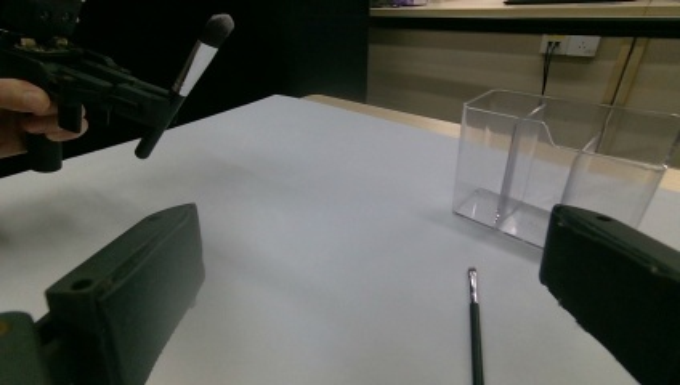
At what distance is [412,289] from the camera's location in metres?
0.243

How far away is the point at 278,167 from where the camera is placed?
16.48 inches

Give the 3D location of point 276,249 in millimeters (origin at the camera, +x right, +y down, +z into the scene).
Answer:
(-52, 48, 290)

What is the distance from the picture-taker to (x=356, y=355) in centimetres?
20.3

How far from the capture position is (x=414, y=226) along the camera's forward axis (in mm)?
305

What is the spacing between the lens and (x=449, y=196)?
34.3 centimetres

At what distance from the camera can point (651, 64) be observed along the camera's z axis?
110.3cm

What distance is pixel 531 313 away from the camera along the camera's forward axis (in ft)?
0.720

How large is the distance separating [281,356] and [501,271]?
163 mm

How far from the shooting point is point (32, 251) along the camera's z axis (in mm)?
308

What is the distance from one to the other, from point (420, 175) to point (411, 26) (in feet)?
3.227

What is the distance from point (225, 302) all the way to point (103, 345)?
201mm

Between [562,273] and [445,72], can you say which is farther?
[445,72]

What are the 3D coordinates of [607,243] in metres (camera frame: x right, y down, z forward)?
(0.050, 0.010, 0.065)

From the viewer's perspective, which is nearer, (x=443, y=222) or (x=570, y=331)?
(x=570, y=331)

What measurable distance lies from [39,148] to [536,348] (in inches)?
15.83

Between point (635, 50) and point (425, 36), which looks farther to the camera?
point (425, 36)

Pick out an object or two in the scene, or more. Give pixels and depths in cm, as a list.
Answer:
- thin brush (477,329): 21.0 cm
